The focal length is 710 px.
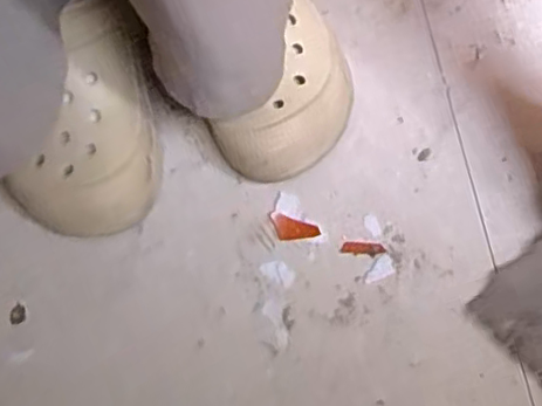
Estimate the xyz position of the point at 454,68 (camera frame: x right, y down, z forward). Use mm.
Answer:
(131, -97, 496)

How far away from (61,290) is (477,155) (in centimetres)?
29.3

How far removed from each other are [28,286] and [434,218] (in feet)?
0.898

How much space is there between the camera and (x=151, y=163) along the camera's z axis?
1.570ft

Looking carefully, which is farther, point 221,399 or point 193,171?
point 193,171

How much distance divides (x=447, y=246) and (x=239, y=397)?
16.3cm

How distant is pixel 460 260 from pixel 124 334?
0.223 meters

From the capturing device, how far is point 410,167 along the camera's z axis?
0.478 metres

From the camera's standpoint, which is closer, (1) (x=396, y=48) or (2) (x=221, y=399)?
(2) (x=221, y=399)

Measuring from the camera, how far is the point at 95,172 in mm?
459

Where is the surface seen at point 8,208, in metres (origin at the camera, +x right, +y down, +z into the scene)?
(-0.177, 0.004, 0.506)

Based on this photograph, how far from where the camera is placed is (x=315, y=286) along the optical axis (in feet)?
1.513

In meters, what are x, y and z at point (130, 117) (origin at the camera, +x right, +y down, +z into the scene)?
(-0.090, -0.055, 0.471)

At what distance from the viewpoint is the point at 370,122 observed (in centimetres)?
49.4

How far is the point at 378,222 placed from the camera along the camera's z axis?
46.7 centimetres

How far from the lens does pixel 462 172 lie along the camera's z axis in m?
0.470

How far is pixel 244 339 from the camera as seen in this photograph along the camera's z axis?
0.456 m

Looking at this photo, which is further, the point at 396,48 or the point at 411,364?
the point at 396,48

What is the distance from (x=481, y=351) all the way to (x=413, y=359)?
0.139ft

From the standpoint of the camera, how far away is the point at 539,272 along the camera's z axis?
426 millimetres

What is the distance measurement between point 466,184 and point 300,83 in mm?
130
